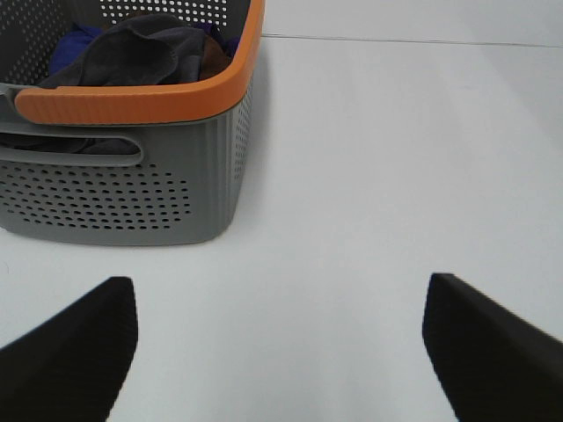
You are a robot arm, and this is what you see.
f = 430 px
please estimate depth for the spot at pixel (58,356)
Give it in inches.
3.2 inches.
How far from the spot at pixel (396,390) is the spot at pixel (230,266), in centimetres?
17.8 centimetres.
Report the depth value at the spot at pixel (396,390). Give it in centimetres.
35.0 centimetres.
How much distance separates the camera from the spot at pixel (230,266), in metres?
0.416 metres.
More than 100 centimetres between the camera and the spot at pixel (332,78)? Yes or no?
No.
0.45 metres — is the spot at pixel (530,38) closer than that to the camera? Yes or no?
No.
